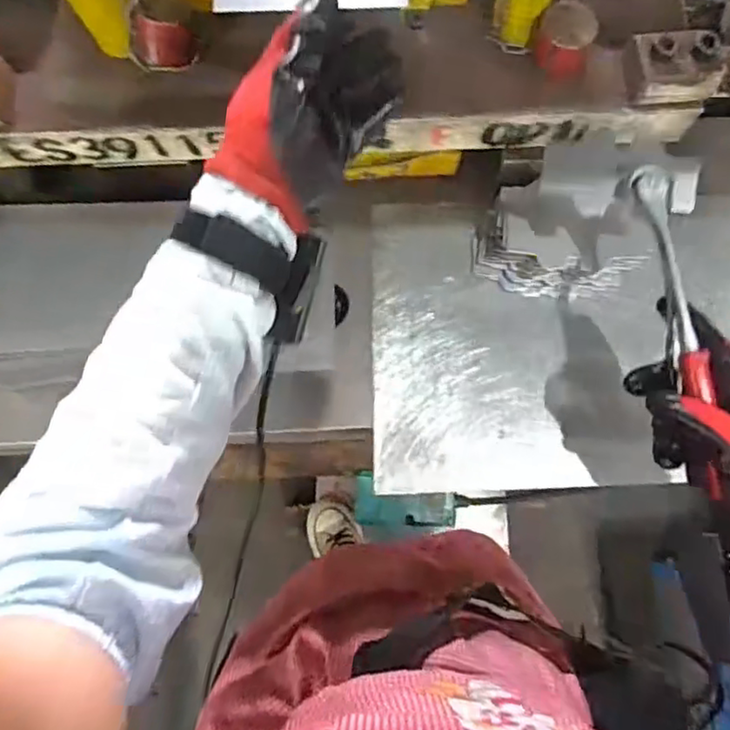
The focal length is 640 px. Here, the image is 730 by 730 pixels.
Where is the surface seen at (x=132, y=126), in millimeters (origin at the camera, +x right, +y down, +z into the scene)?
(-175, -181, 480)

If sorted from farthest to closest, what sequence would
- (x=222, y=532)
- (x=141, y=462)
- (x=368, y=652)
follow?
1. (x=222, y=532)
2. (x=368, y=652)
3. (x=141, y=462)

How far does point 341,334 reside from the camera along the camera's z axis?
1.879 ft

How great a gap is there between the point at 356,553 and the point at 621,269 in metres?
0.450

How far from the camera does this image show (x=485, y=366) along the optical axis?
1.846ft

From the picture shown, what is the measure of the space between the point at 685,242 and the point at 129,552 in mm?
522

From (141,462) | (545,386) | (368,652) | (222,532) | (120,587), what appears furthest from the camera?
(222,532)

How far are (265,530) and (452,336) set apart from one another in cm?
90.9

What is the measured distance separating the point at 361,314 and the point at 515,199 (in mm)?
169

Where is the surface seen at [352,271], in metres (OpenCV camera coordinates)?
(-0.010, -0.085, 0.567)

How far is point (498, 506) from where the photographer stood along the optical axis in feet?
4.414

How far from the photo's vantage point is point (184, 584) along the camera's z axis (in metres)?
0.335

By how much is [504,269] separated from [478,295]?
0.110 feet

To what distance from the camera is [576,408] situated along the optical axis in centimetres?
54.8

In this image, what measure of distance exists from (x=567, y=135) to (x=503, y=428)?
251 mm

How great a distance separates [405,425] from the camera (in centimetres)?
55.2

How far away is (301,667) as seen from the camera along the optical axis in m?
0.452

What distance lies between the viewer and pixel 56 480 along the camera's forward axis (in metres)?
0.320

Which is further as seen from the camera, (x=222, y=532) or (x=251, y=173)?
(x=222, y=532)

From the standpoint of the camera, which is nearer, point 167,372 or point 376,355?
point 167,372

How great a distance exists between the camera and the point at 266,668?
479 mm

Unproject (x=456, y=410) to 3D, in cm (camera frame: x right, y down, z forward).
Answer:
(8.0, 3.9, 55.7)

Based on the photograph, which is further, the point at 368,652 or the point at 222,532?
the point at 222,532
